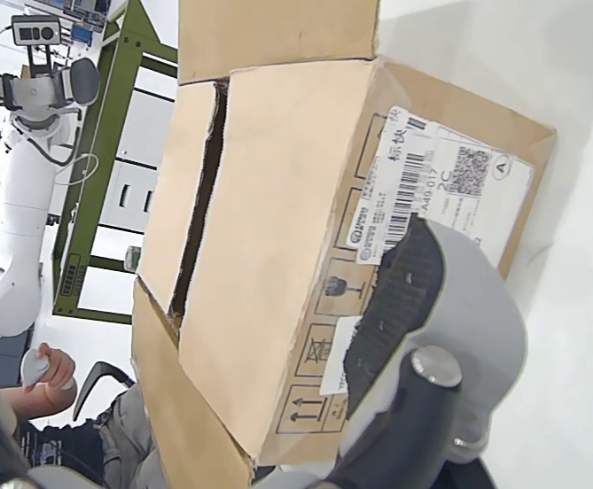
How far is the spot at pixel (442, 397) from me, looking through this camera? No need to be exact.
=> 8 centimeters, roughly.
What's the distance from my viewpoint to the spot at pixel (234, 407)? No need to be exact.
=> Maybe 27 centimeters.
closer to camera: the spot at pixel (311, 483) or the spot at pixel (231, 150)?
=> The spot at pixel (311, 483) is nearer the lens.
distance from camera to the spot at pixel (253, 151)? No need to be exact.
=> Somewhere near 28 centimeters.
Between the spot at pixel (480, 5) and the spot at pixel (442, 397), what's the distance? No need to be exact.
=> About 37 centimeters, straight-line.
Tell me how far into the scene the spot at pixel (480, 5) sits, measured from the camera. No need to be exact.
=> I'd estimate 36 centimeters.
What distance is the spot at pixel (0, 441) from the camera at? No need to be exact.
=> That's 6 centimeters.
